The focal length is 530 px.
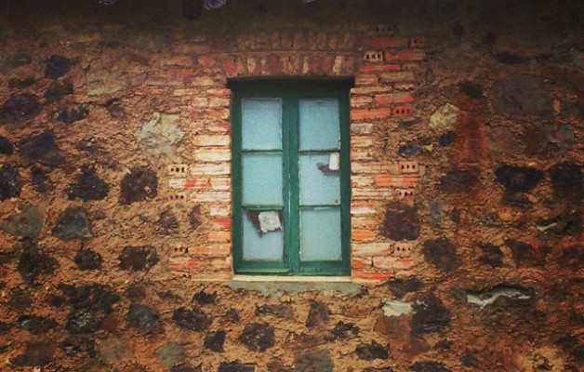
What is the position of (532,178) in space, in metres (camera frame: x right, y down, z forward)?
(1.49, -0.05, 3.30)

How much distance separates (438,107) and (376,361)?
1641 millimetres

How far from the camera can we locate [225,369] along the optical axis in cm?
340

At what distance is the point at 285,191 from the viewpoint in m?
3.59

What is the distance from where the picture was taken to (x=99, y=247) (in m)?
3.48

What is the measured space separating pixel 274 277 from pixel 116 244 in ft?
3.45

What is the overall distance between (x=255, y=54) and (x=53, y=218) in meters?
1.70

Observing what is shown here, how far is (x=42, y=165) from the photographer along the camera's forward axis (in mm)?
3523

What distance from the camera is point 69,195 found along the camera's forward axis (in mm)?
3514

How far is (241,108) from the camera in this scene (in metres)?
3.63

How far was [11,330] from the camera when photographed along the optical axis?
138 inches

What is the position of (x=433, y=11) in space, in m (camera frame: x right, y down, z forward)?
(0.91, -1.12, 3.43)

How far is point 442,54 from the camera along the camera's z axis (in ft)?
11.1

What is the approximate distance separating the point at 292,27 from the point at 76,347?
2.50 meters

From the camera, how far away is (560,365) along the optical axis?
324 centimetres

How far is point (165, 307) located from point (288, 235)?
0.92m

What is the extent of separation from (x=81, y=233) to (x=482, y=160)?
8.58 feet

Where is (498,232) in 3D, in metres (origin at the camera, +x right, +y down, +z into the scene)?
(1.28, 0.29, 3.30)
